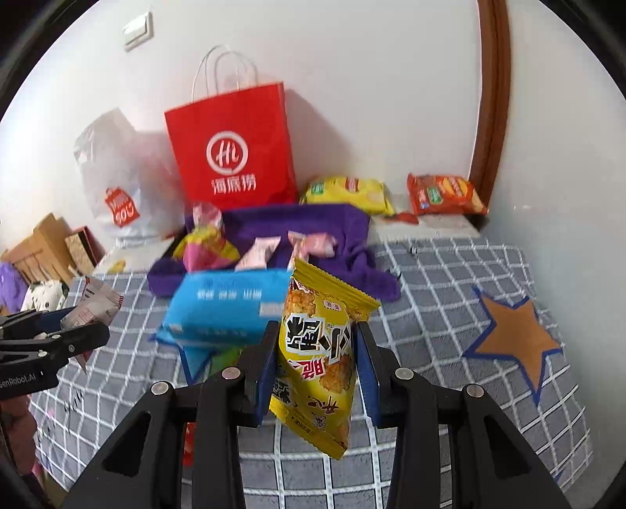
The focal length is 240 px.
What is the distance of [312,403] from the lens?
93mm

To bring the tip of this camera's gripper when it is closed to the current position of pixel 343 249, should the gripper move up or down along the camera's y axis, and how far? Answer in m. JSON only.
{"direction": "up", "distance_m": 0.063}

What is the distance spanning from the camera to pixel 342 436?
9.5cm

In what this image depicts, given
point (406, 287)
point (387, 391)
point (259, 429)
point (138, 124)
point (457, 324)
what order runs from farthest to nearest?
point (138, 124), point (406, 287), point (457, 324), point (259, 429), point (387, 391)

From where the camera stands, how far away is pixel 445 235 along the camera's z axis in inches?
16.18

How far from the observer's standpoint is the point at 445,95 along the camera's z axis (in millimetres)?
382

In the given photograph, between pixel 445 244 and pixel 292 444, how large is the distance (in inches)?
14.65

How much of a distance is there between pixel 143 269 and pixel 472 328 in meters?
0.554

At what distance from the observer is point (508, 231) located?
43.4cm

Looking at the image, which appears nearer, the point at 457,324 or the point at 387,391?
the point at 387,391

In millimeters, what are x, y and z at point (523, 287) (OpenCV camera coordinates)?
(344, 35, 293)

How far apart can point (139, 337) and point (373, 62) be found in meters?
0.635

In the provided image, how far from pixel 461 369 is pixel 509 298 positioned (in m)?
0.162

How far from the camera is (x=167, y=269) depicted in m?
0.344

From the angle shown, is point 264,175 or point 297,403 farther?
point 264,175

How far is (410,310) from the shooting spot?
0.284m

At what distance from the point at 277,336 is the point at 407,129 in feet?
1.742

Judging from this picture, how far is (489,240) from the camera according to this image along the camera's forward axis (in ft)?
1.263

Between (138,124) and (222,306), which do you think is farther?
(138,124)

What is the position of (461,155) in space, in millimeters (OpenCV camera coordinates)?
(361, -280, 480)

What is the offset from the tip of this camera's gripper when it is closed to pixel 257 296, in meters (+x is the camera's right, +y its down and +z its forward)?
(-0.063, -0.006, 0.114)

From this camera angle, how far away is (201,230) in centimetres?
33.5

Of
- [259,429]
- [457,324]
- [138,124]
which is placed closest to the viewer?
[259,429]

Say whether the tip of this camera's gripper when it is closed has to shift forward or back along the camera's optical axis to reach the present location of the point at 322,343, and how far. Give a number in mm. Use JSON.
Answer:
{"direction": "back", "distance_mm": 36}

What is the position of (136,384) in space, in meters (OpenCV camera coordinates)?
(-0.225, 0.146, 0.210)

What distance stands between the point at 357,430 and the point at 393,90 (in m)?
0.574

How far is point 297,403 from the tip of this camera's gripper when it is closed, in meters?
0.043
